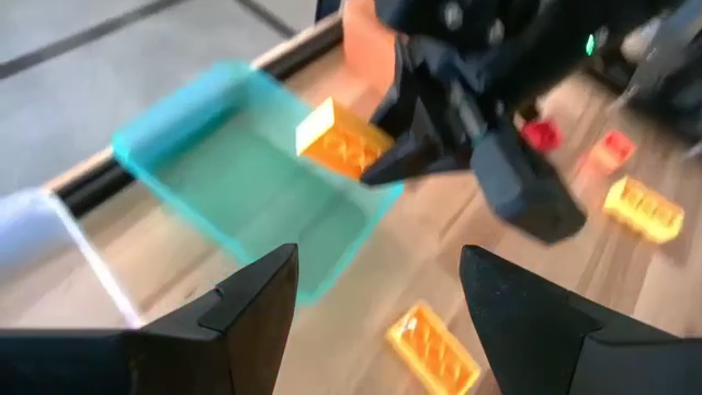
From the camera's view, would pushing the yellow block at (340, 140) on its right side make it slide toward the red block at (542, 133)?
No.
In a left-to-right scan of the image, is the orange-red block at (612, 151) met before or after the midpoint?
After.
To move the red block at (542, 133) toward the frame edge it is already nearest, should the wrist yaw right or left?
Left.
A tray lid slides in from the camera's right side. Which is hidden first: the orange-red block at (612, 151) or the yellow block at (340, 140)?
The orange-red block.
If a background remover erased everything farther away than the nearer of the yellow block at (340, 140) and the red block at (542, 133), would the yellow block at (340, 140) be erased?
No.
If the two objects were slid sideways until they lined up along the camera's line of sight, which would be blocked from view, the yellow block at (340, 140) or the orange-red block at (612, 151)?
The orange-red block.
